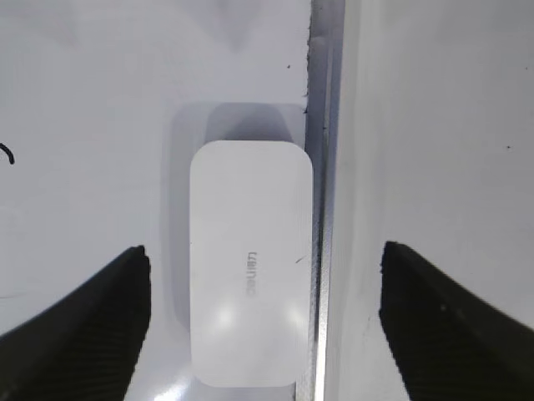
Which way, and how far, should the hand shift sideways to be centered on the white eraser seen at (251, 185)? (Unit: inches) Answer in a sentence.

Lining my fingers up with the white eraser takes a sideways move of 0.2in to the left.

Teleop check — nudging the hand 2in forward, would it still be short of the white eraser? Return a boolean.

true

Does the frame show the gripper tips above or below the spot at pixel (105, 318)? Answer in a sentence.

The gripper tips appear above the spot at pixel (105, 318) in the frame.

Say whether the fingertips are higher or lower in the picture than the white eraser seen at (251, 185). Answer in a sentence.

The fingertips are lower in the picture.

